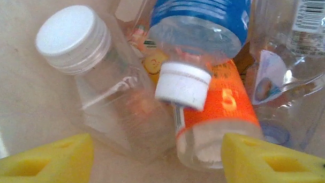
How far to go forward till I'm level with the orange-labelled bottle at 220,109, in inches? Answer: 1.5 inches.
Please report the up or down distance, in the wrist camera image, between the gripper's pointing line and the wide white cap at 86,66. In inches, please. Answer: 0.8 inches up.
The wide white cap at 86,66 — left of the gripper or not? True or false? Answer: True.
Estimate how much forward motion is left before the fingertips draw even with the wide white cap at 86,66. In inches, please. Answer: 1.6 inches.
lateral delta fingertips to the orange-labelled bottle at 220,109
In inches, please. Answer: 1.6 inches right.
